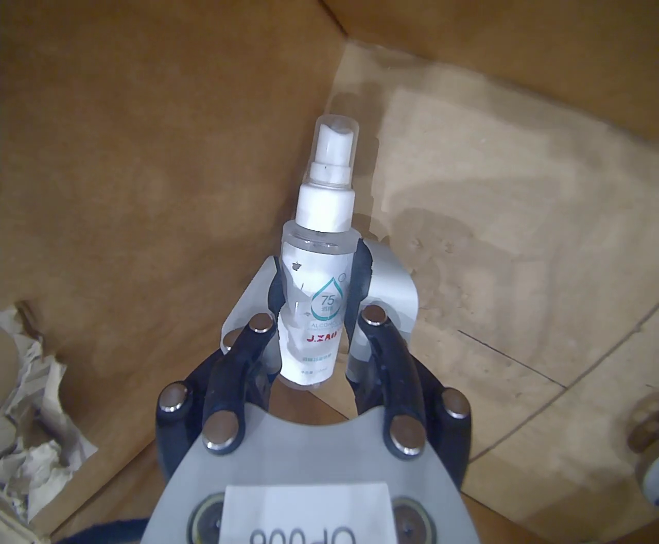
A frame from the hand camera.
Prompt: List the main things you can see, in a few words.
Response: Spray bottle, gripper, brown cardboard, torn paper

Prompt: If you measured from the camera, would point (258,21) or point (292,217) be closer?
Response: point (258,21)

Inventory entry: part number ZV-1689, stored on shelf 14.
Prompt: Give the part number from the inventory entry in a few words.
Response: Part number ZV-1689

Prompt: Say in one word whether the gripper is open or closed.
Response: Closed

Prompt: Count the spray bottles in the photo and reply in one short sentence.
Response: There is one spray bottle.

